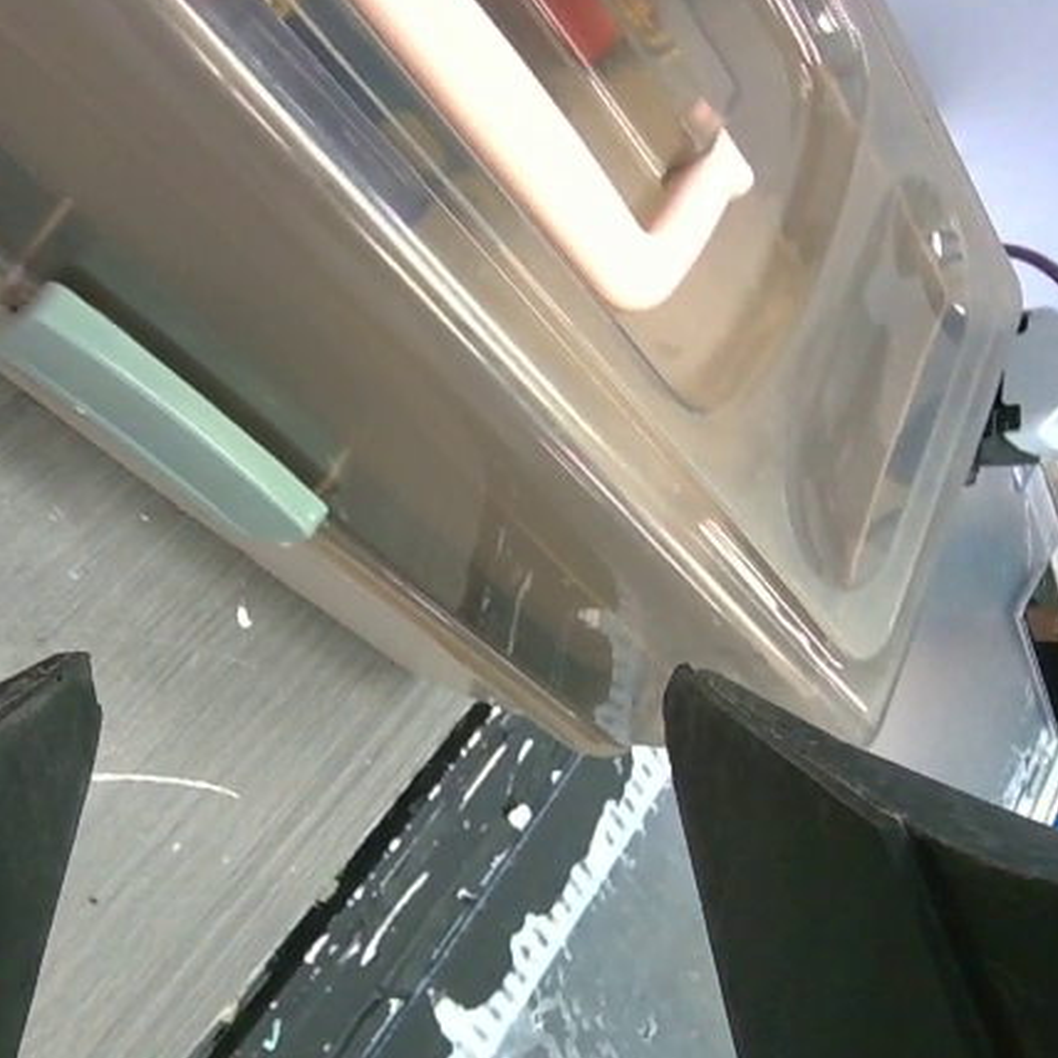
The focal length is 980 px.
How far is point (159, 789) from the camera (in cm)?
37.4
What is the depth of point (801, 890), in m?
0.101
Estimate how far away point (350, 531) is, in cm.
27.8
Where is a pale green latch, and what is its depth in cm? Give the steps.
Pixel: (164, 415)
Edge pixels: (19, 309), (312, 534)
Span in pixels = sqrt((312 - 19)**2 + (534 - 309)**2) = 369 px
Actual span ~ 8.8 cm
Depth = focal length * actual span / span in pixels = 980 * 8.8 / 369 = 23.4 cm
